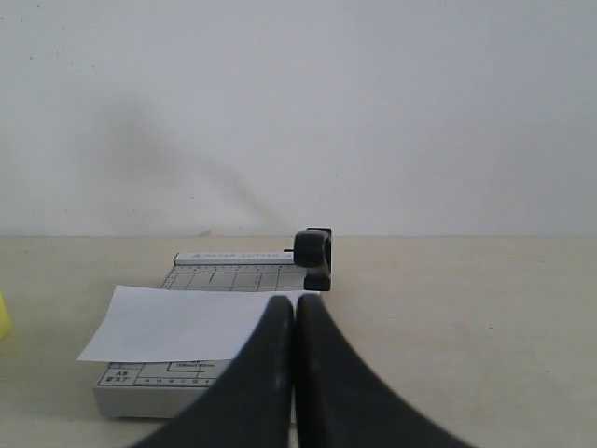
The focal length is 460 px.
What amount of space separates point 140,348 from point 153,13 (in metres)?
0.422

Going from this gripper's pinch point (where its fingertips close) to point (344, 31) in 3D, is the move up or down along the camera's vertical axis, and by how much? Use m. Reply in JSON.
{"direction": "up", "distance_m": 0.252}

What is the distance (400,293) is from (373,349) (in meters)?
0.109

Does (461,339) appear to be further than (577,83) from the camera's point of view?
No

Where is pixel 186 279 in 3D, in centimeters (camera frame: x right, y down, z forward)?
(-12.8, 8.7, 53.2)

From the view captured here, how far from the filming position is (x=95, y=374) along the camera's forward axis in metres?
0.447

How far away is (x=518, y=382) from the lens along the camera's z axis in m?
0.410

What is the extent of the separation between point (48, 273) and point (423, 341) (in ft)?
1.655

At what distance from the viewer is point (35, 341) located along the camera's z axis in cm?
50.1

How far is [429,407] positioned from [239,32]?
483mm

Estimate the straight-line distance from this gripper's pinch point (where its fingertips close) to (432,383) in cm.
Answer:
34.3

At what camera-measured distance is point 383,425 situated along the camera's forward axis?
64 mm

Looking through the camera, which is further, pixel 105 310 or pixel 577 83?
pixel 577 83

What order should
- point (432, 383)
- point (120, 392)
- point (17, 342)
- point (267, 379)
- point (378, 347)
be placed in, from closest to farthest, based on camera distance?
1. point (267, 379)
2. point (120, 392)
3. point (432, 383)
4. point (378, 347)
5. point (17, 342)

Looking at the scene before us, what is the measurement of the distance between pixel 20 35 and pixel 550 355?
0.746m

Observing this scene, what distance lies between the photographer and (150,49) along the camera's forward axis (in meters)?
0.619

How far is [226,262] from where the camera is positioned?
558 mm

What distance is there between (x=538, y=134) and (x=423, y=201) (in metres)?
0.171

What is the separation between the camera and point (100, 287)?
23.56 inches

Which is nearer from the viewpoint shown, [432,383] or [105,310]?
[432,383]

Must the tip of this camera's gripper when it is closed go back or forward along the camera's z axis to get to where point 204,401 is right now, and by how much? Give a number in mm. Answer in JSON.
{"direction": "back", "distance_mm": 50}

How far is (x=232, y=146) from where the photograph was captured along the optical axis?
66.1cm

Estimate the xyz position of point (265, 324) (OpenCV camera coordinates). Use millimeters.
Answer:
(-7, 25, 98)

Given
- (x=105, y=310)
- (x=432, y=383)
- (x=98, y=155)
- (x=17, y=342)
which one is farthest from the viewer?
(x=98, y=155)

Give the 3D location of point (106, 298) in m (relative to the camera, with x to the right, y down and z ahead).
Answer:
(-0.236, 0.116, 0.574)

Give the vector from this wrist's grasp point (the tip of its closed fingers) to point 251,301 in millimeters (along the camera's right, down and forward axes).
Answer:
(-47, 69, 358)

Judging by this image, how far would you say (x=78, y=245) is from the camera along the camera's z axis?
71.9 centimetres
